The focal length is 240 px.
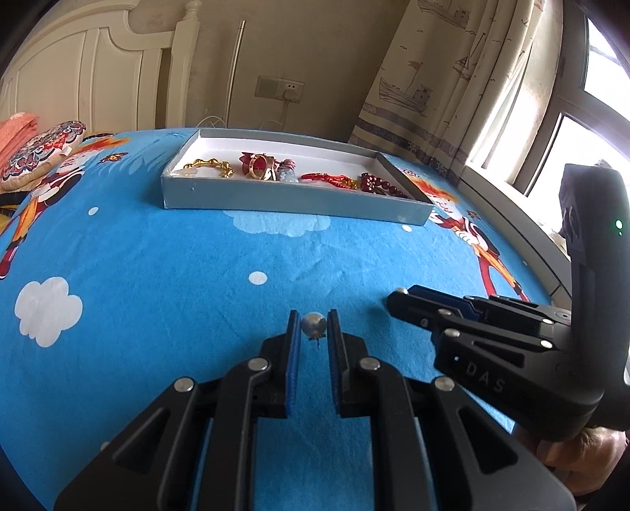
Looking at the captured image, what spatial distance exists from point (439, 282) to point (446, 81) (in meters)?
0.648

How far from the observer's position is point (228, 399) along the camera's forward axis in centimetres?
6.0

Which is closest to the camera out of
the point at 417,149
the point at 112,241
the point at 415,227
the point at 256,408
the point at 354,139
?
the point at 256,408

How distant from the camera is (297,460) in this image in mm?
87

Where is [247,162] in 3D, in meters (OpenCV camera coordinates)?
(-0.075, -0.110, 0.254)

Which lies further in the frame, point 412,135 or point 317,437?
point 412,135

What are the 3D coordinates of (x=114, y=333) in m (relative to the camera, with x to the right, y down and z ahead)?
(-0.120, 0.045, 0.104)

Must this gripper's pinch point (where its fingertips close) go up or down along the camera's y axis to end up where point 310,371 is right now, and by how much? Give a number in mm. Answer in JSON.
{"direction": "down", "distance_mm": 28}

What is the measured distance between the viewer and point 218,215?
0.204 meters

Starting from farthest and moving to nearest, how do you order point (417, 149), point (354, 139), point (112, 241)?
point (354, 139)
point (417, 149)
point (112, 241)

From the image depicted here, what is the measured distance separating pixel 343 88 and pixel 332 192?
86.0cm

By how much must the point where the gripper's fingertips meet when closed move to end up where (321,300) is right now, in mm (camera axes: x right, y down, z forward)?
(6, -6, 34)

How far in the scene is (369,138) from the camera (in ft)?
2.210

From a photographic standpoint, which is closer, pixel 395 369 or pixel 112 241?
pixel 395 369

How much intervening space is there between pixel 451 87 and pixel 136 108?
1068 mm

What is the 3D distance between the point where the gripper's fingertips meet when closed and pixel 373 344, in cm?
4.7

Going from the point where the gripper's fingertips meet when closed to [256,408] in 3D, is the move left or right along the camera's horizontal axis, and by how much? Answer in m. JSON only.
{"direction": "left", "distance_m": 0.018}

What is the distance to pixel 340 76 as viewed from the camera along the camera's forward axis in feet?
2.494

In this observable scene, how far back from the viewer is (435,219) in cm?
31.4

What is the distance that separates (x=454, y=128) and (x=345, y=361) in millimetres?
615

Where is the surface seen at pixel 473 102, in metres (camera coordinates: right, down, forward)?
(0.371, -0.367, 0.384)

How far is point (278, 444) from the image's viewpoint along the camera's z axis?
9.1cm

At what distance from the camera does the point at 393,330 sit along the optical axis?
0.523 feet

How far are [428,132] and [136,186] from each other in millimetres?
707

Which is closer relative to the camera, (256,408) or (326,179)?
(256,408)

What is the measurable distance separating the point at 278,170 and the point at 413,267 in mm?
185

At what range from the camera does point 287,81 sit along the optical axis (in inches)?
29.19
